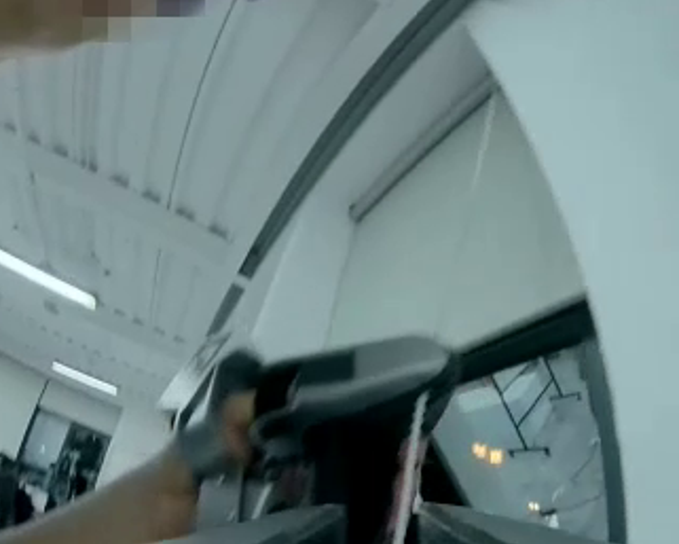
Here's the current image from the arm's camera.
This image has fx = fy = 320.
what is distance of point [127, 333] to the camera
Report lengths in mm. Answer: 3141
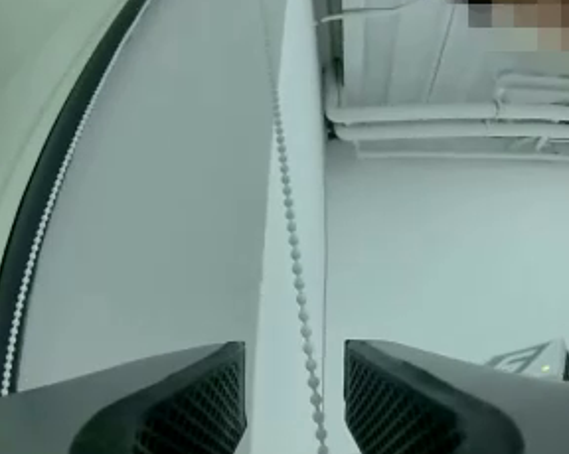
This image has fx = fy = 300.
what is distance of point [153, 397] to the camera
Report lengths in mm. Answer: 78
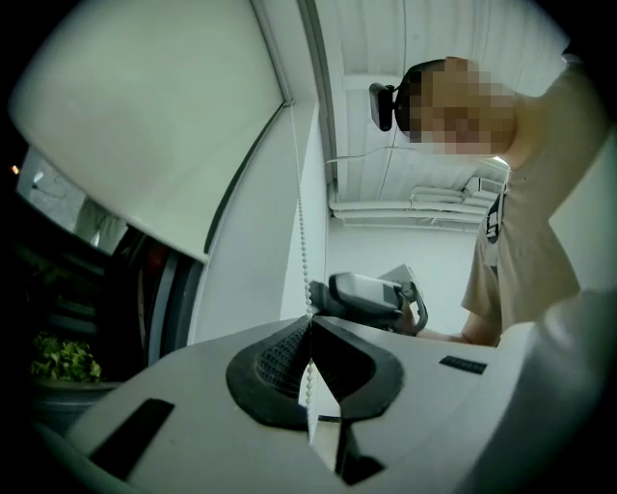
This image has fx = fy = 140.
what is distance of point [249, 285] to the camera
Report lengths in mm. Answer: 294
